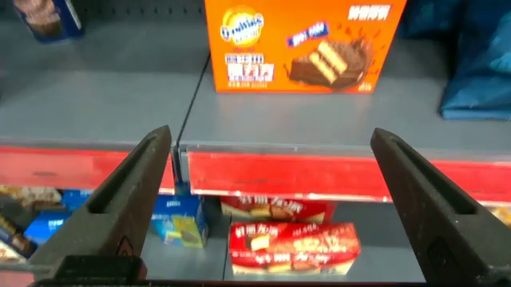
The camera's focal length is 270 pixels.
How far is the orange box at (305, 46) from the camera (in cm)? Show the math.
Actual size: about 18.5 cm
Edges: (210, 46), (389, 46)
Size in pixels = 389 - 210 = 179 px
Depth = focal length * actual size / size in pixels = 270 * 18.5 / 179 = 27.9 cm
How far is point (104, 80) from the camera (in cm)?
32.9
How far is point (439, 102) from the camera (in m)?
0.294
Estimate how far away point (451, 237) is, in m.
0.073
